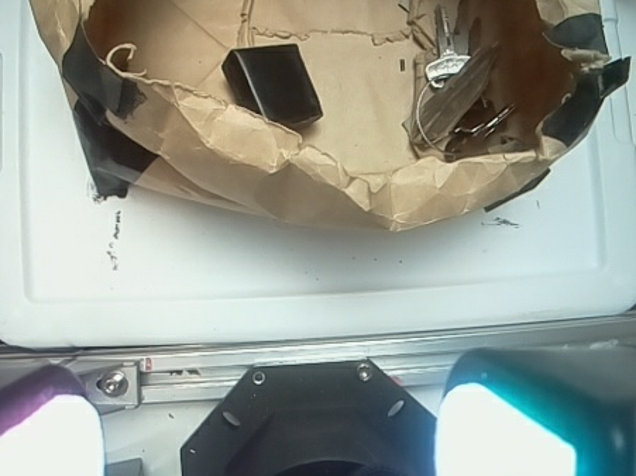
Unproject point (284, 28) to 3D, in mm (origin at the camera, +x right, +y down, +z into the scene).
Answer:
(-20, -131, 286)

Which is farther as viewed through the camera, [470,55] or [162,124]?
[470,55]

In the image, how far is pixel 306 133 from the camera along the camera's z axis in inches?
11.21

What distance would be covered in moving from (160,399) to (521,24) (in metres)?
0.300

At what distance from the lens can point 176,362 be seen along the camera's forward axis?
27.3 centimetres

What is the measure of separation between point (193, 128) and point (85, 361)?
0.584 ft

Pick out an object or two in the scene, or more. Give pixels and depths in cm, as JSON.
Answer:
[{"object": "white board", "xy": [319, 264], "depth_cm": 28.5}, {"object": "black box", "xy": [270, 82], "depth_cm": 25.3}]

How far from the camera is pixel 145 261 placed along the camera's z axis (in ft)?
0.893

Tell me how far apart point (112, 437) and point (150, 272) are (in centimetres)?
10.3

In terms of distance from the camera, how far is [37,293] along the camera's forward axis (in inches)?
10.38

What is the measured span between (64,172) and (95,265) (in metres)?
0.061

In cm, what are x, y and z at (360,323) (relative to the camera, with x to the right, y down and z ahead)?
(2.6, 5.1, 28.7)

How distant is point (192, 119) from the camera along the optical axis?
0.169m

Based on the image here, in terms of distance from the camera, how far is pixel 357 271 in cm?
28.8

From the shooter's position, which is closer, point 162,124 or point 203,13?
point 162,124

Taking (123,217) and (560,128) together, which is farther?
(123,217)

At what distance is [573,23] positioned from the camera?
0.195 m

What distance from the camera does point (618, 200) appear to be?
1.019 ft
